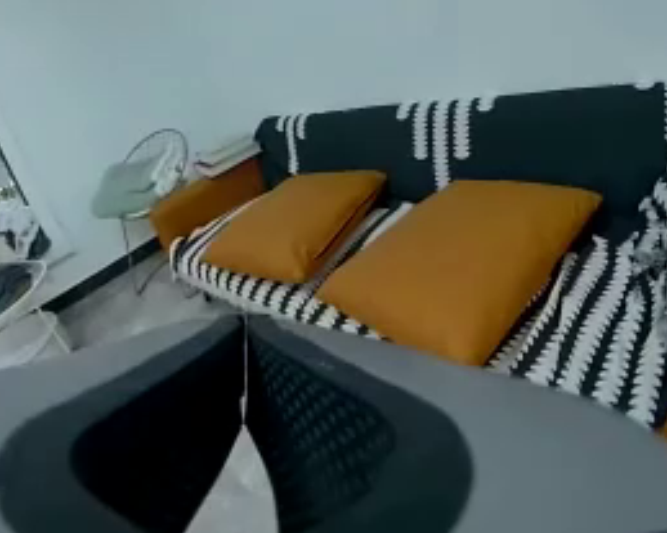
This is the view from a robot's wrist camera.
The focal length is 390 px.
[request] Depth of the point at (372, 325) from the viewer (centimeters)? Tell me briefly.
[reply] Looking through the camera, the point at (372, 325) is about 79.1 cm away.
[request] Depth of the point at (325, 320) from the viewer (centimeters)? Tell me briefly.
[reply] Looking through the camera, the point at (325, 320) is about 93.4 cm away.
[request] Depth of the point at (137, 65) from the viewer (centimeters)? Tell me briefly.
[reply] Looking through the camera, the point at (137, 65) is about 180.7 cm away.
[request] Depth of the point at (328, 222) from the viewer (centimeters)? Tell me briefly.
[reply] Looking through the camera, the point at (328, 222) is about 105.7 cm away.
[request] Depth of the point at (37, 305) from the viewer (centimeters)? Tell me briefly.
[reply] Looking through the camera, the point at (37, 305) is about 143.5 cm away.
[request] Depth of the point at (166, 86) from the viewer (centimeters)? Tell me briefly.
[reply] Looking through the camera, the point at (166, 86) is about 192.0 cm away.
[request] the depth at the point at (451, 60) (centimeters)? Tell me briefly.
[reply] The range from the camera to the point at (451, 60) is 95.9 cm.
